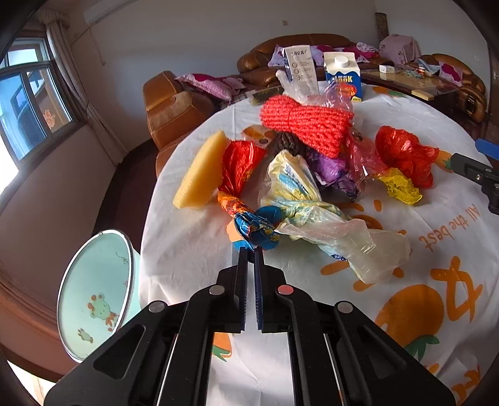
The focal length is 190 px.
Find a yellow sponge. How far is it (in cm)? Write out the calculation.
Location: (201, 179)
Edges: (187, 207), (226, 137)
Size in pixels = sqrt((226 - 187)^2 + (207 - 137)^2) = 80 px
Actual size ≈ 8.0 cm
Distance from the camera = focal length * actual size / size in pixels = 190 * 8.0 / 80 = 19.0 cm
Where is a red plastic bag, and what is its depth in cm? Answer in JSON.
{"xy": [399, 148], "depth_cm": 14.1}
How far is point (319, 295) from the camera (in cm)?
11.0
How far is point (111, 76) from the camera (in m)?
1.55
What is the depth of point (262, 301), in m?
0.07
